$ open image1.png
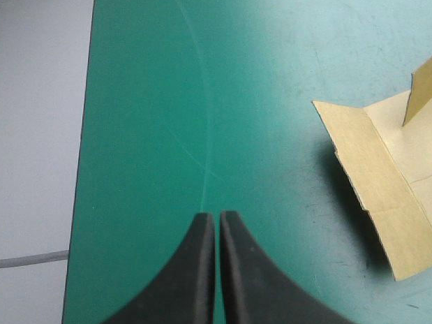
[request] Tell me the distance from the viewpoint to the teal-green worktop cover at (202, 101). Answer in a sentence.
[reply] The distance from the camera to the teal-green worktop cover at (202, 101) is 46.3cm.
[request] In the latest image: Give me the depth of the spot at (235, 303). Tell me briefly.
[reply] The spot at (235, 303) appears at a camera distance of 7.0cm.
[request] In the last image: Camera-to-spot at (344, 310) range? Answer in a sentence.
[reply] The camera sees the spot at (344, 310) at a depth of 34.4cm.
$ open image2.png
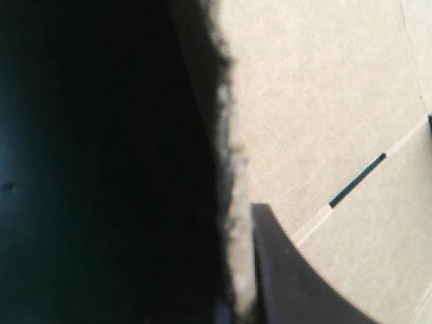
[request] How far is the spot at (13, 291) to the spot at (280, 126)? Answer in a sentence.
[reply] The Euclidean distance from the spot at (13, 291) to the spot at (280, 126) measures 12.4cm.
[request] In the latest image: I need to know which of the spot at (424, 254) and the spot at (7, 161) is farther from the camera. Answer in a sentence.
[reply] Of the spot at (424, 254) and the spot at (7, 161), the one sitting further away is the spot at (424, 254).
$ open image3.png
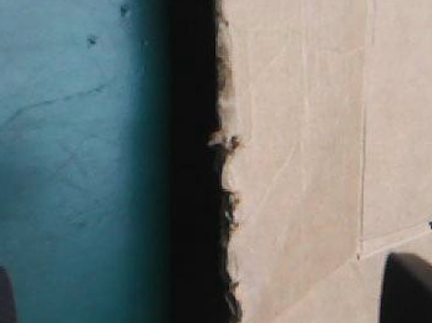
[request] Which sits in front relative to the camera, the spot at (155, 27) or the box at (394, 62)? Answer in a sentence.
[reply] Between the spot at (155, 27) and the box at (394, 62), the one that comes first in depth is the spot at (155, 27).
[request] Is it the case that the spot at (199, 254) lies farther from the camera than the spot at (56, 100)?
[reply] Yes.
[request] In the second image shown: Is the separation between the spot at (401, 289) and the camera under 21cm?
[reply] No.
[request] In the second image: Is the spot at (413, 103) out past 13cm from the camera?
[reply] Yes.
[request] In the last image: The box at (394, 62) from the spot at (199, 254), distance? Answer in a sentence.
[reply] The 3D distance between the box at (394, 62) and the spot at (199, 254) comes to 12.1cm.
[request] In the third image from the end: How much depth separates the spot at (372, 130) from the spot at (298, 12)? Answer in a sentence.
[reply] Along the optical axis, the spot at (298, 12) lies beyond the spot at (372, 130) by 9.4cm.
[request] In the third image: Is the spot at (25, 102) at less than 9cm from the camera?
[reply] No.
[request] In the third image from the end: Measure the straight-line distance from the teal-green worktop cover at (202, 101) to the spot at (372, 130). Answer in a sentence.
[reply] A straight line from the teal-green worktop cover at (202, 101) to the spot at (372, 130) would be 21.2cm long.
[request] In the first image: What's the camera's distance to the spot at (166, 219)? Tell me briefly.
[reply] The spot at (166, 219) sits 41.9cm from the camera.
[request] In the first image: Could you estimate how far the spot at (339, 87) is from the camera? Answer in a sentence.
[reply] The estimated depth of the spot at (339, 87) from the camera is 41.9cm.
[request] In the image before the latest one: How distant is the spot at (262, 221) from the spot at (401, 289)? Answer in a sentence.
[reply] The distance separating the spot at (401, 289) and the spot at (262, 221) is roughly 21.6cm.
